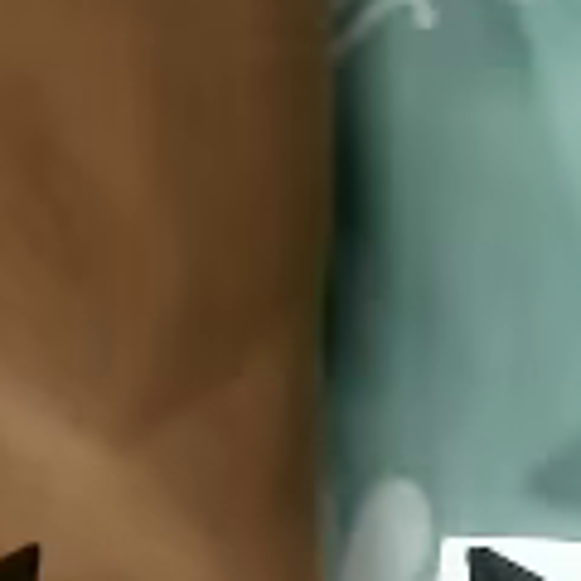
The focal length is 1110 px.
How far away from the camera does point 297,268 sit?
0.176 metres

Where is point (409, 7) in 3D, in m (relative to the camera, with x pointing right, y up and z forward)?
(0.016, 0.038, 0.152)

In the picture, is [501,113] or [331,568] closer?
[501,113]

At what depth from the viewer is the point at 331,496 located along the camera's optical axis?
0.672 ft

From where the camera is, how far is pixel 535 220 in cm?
15.3

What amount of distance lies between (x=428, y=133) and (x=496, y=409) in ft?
0.145

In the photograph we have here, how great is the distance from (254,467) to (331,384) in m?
0.020

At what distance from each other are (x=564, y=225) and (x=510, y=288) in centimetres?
1.4

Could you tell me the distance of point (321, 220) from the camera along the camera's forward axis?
0.564 ft

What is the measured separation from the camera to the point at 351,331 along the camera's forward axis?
7.23 inches

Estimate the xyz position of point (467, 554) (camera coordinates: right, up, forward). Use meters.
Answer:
(0.030, -0.045, 0.190)

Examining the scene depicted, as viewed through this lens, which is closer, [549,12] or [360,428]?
[549,12]

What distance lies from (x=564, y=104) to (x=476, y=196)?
0.063 ft

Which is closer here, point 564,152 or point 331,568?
point 564,152

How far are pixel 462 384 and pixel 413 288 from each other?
1.7 centimetres

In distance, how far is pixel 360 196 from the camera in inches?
6.70

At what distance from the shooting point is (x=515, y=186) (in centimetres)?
15.3

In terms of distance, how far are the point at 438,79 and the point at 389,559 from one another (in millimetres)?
92

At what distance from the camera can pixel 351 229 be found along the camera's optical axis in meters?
0.174

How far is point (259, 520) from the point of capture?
199 millimetres

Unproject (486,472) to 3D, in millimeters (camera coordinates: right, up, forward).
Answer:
(31, -29, 178)
